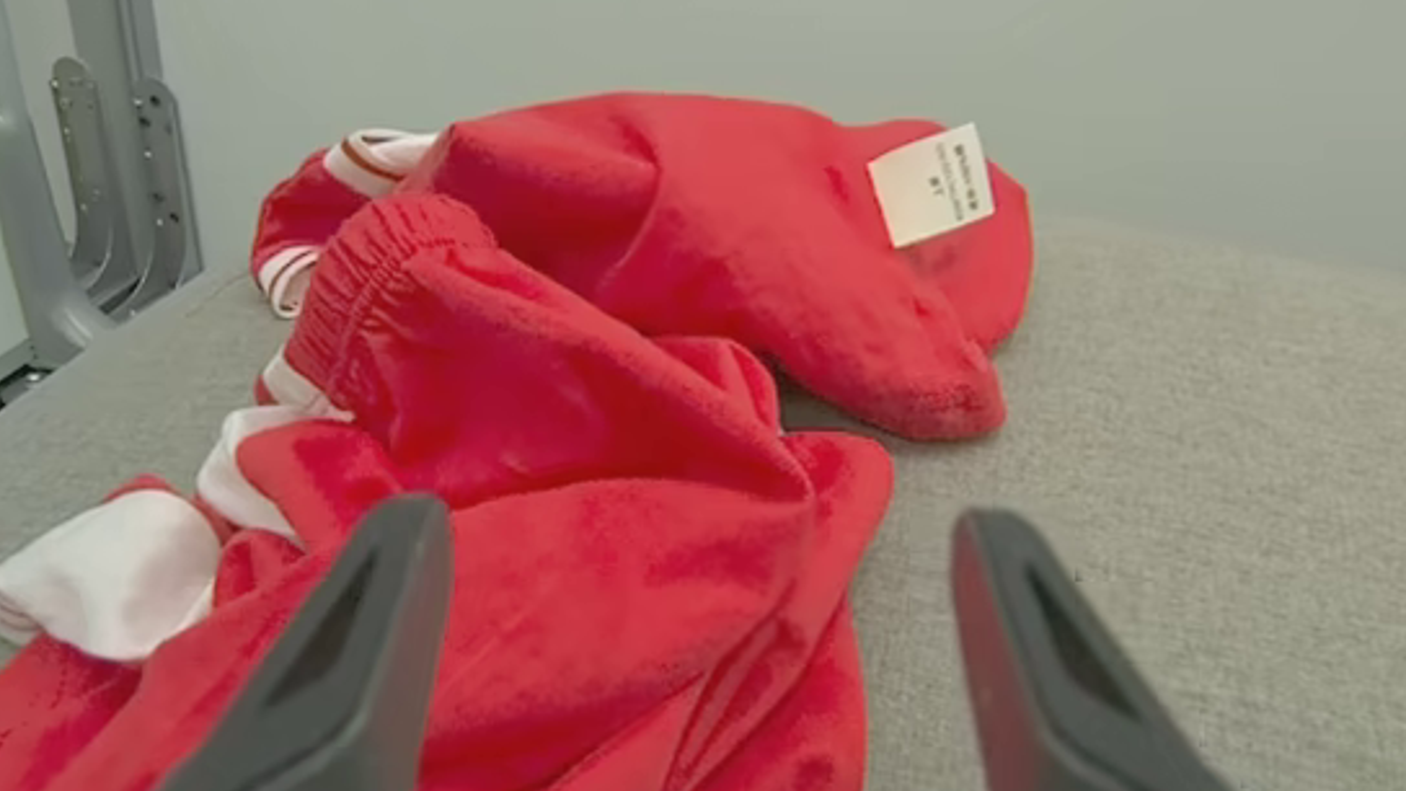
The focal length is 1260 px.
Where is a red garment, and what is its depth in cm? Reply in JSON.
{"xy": [644, 756], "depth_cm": 19.2}
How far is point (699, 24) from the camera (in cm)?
77.9
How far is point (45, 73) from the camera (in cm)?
86.0
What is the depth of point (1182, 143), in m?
0.738
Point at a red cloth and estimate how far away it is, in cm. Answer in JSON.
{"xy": [691, 205], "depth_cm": 28.6}
